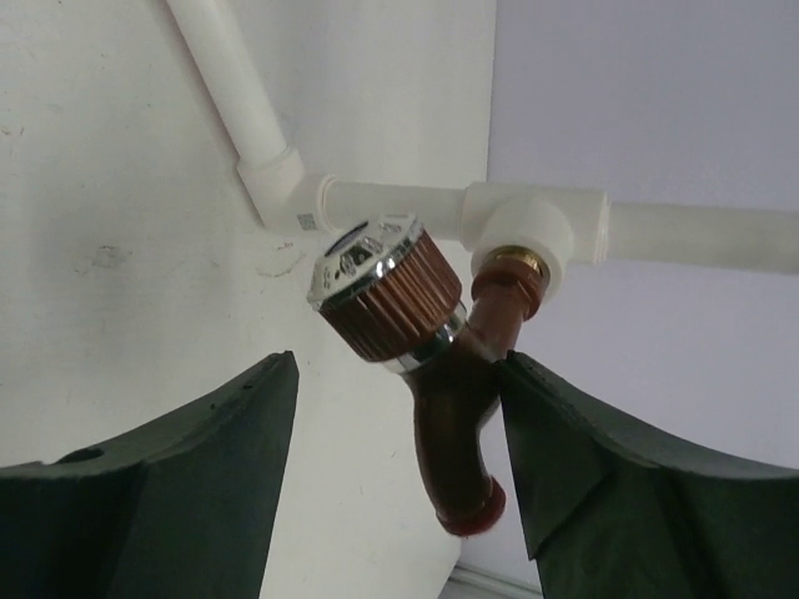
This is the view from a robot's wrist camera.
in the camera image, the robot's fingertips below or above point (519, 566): above
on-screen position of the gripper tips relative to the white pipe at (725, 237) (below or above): below
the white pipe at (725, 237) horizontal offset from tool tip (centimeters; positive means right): 13.4
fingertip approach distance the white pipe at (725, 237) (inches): 2.2
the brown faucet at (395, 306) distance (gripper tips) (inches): 1.0
